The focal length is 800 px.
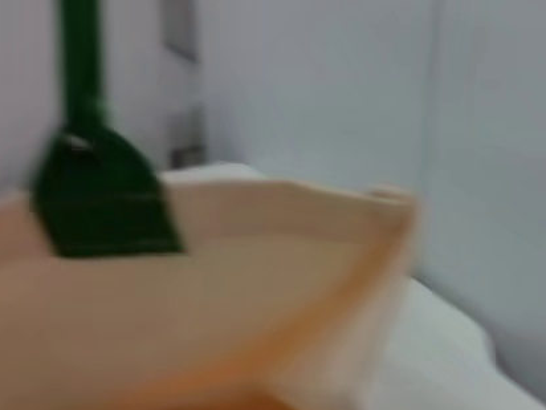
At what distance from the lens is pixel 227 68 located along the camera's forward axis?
0.84 meters

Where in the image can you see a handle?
(101,186)

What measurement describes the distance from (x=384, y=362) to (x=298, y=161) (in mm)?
286

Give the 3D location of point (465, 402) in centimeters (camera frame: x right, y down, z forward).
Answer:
(11.1, 11.4, 45.2)

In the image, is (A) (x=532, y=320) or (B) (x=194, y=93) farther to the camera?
(B) (x=194, y=93)

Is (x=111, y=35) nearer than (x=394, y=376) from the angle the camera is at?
No

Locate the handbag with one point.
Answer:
[167,365]

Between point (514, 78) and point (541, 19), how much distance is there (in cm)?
4.0

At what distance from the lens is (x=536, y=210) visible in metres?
0.47

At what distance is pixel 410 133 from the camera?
22.52 inches

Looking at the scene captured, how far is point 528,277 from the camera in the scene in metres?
0.49

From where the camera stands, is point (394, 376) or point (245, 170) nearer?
point (394, 376)

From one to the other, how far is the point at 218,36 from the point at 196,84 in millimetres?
83

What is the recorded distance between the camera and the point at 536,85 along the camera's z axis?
0.45 meters

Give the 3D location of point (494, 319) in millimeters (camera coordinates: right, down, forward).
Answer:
(150, 77, 531)

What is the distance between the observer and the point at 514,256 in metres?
0.50

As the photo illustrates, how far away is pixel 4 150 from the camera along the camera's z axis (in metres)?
0.81

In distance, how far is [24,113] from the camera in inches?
31.70

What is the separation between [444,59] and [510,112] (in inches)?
2.71
